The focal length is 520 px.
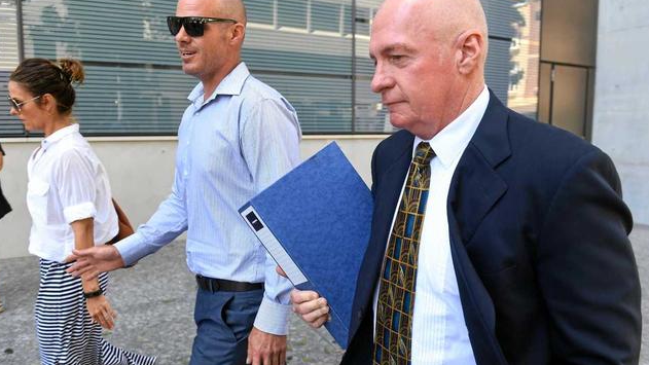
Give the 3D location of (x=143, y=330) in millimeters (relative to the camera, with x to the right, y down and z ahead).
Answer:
(-1421, 1162, 4102)

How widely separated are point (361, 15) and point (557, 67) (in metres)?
5.03

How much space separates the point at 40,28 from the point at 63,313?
474 centimetres

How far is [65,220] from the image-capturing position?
2650mm

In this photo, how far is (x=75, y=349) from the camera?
2.89 meters

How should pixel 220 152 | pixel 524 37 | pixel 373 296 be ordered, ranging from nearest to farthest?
pixel 373 296
pixel 220 152
pixel 524 37

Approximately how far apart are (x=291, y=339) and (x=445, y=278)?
10.1 feet

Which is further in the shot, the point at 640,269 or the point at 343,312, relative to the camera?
the point at 640,269

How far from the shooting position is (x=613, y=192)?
100 centimetres

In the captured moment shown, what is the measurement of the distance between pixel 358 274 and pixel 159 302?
3749 mm

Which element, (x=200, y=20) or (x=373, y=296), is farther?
(x=200, y=20)

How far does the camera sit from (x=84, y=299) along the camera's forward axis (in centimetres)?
282

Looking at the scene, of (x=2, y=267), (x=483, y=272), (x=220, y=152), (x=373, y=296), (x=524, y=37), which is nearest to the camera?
(x=483, y=272)

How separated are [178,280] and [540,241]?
4.89m

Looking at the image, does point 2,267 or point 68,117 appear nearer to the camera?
point 68,117

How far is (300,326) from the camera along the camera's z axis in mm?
4299

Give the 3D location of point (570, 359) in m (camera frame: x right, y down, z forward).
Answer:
(0.49, 0.36, 1.05)

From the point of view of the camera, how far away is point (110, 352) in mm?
3246

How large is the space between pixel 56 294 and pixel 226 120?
4.83 feet

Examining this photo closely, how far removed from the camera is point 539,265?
41.2 inches

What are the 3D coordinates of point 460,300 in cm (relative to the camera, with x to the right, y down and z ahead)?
(29, 26, 113)

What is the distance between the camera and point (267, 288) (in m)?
1.90

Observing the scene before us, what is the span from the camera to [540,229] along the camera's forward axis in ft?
3.36
